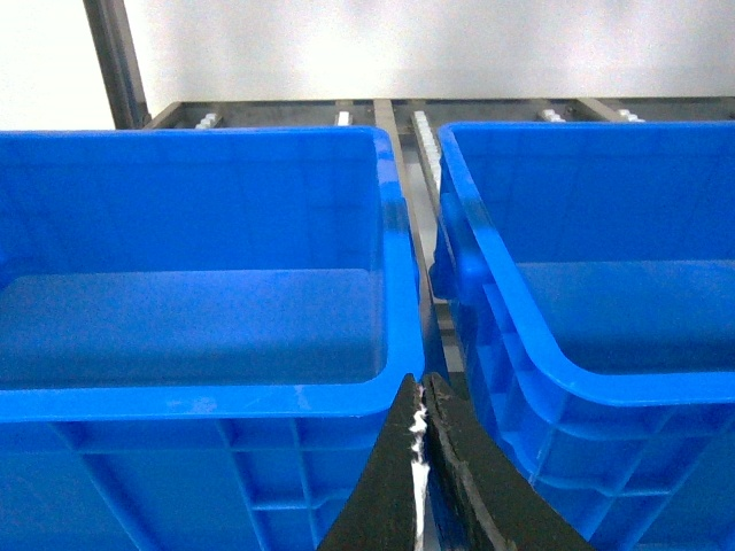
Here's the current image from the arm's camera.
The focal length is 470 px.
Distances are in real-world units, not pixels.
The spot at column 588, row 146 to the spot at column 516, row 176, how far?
That's roughly 71 mm.
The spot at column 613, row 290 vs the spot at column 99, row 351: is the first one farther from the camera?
Yep.
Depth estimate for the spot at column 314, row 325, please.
447 mm.
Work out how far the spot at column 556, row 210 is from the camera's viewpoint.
The depth is 480 mm.
